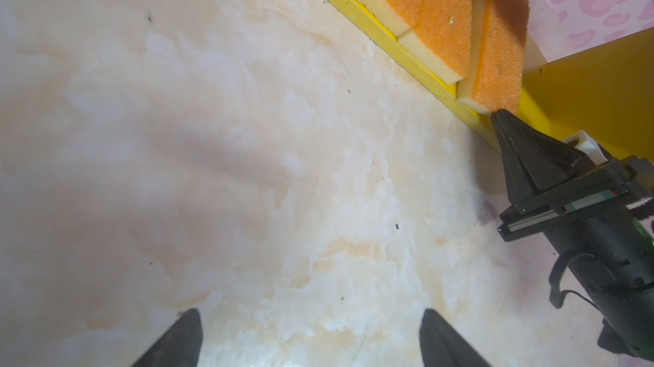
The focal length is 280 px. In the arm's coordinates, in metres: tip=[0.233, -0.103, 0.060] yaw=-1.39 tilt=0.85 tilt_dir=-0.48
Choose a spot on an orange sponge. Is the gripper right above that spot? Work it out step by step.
Orange sponge: pixel (490, 89)
Going straight down, the gripper lands at: (243, 292)
Offset right in the picture ≈ 0.217 m
Offset up in the picture ≈ 0.142 m
Picture right, in the arm's axes = (cos(yaw), sin(yaw)) = (cos(-1.39), sin(-1.39)) = (0.180, -0.984)
Picture up, in the arm's axes = (-sin(yaw), cos(yaw)) = (0.984, 0.180)
Move = offset right × picture right + offset up × picture up = 0.217 × (0.180, -0.984) + 0.142 × (0.984, 0.180) = (0.179, -0.188) m
New position = tip + move = (0.233, -0.103) + (0.179, -0.188) = (0.412, -0.291) m
Distance to move = √(0.179² + (-0.188)²) = 0.260 m
Lined up (within 0.02 m)? 0.260 ≥ 0.02, so no
